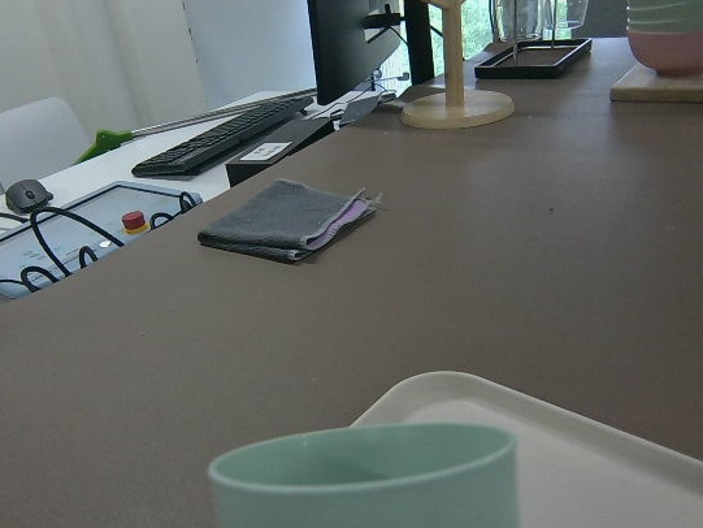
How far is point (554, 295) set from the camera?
0.399 metres

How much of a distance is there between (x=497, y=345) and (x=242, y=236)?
250 millimetres

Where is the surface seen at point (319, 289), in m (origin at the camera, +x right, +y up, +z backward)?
(-0.024, -0.019, -0.445)

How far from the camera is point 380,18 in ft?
3.358

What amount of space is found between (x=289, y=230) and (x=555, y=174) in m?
0.261

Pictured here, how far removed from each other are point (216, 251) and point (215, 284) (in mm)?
59

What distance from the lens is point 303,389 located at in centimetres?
34.6

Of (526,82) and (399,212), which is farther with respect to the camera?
(526,82)

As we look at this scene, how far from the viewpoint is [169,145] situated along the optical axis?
134.6 centimetres

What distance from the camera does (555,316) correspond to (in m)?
0.379

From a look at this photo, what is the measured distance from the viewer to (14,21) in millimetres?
2479

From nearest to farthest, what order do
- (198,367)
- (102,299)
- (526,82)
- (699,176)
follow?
1. (198,367)
2. (102,299)
3. (699,176)
4. (526,82)

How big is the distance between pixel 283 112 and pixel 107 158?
1.321 feet

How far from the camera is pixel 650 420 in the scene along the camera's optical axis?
0.294 m

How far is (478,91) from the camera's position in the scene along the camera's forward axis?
0.860 m

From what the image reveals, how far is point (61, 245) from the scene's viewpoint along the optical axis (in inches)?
31.40

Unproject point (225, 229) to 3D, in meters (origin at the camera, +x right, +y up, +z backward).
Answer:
(-0.113, 0.031, -0.537)

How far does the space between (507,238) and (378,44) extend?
669 mm

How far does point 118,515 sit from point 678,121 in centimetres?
66.1

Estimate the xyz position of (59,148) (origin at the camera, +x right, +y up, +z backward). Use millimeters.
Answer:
(-982, 387, -1991)

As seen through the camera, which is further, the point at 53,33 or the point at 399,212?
the point at 53,33

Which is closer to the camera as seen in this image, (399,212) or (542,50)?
(399,212)

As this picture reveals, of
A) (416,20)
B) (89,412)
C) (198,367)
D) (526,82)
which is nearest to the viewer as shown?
(89,412)
